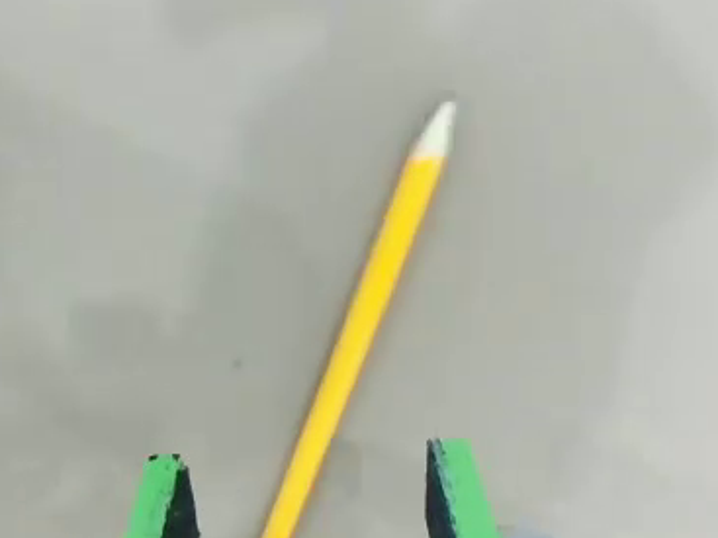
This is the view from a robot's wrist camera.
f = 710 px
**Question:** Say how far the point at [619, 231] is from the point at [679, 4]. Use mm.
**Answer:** 59 mm

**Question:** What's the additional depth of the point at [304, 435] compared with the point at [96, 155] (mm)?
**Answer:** 25 mm

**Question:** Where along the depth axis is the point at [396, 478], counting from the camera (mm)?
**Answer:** 194 mm

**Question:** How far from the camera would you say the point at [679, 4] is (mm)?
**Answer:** 151 mm

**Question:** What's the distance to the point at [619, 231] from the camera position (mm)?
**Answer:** 170 mm

